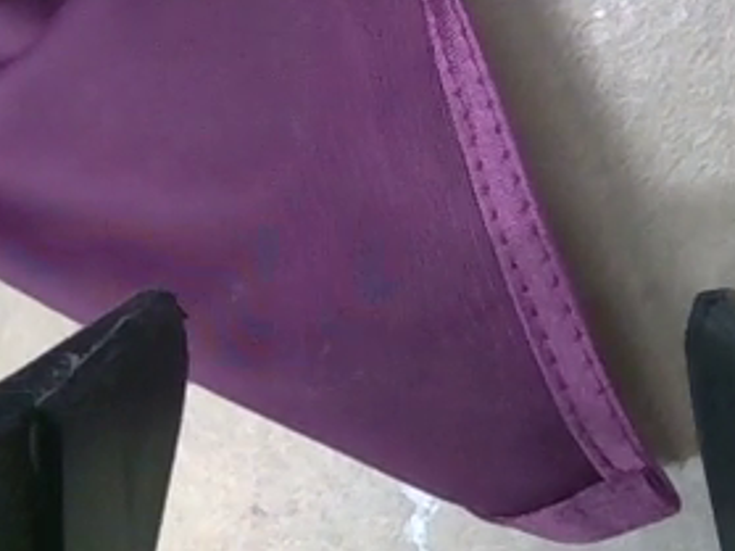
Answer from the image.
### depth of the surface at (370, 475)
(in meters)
0.193 meters or so.

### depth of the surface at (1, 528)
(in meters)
0.091 meters or so.

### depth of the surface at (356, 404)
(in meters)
0.177 meters or so.

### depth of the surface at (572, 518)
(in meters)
0.162 meters or so.

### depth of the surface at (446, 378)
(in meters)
0.168 meters or so.

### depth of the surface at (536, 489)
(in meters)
0.165 meters or so.

